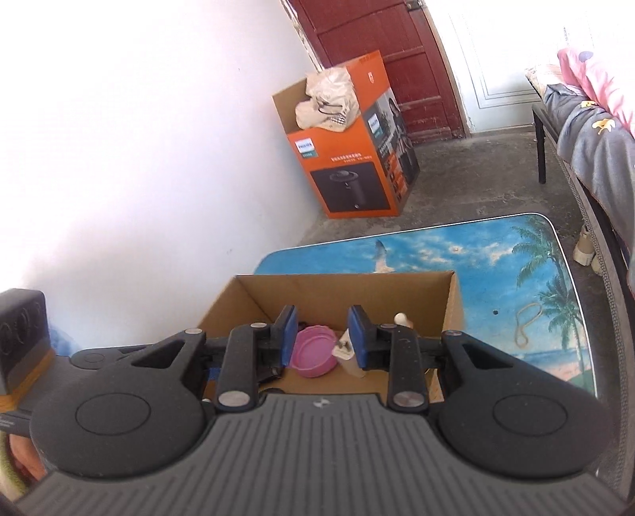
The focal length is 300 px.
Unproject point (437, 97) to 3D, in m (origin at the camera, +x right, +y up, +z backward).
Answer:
(0.752, 0.942, -1.650)

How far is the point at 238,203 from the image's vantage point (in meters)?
1.254

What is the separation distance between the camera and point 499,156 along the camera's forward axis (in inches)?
56.19

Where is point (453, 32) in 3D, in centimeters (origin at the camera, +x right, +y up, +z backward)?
(78.8, 126.1, -131.2)

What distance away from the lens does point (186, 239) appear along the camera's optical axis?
1.037m

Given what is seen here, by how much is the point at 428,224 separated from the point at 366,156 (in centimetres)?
40.8

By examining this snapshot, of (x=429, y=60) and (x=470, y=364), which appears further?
(x=429, y=60)

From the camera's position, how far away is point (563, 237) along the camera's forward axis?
0.842 meters

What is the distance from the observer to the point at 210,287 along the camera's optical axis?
1.107 m

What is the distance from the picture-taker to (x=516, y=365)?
61 mm

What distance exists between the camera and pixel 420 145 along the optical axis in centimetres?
191.4

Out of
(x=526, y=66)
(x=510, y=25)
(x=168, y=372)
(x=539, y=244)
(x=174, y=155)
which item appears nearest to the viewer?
(x=168, y=372)

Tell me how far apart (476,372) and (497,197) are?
1.400m

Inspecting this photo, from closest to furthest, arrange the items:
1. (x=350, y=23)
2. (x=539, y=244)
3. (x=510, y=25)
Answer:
(x=539, y=244), (x=510, y=25), (x=350, y=23)

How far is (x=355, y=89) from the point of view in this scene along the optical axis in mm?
1097

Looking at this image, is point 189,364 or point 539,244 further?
point 539,244

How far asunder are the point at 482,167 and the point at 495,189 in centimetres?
23.7

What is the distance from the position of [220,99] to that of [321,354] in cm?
121.0

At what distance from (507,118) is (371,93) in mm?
1036

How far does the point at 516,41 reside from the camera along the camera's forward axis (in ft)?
3.776

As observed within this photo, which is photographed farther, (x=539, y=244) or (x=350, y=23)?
(x=350, y=23)

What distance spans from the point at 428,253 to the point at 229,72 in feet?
4.186

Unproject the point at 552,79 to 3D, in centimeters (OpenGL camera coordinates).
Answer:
(73.3, 52.0, -61.6)
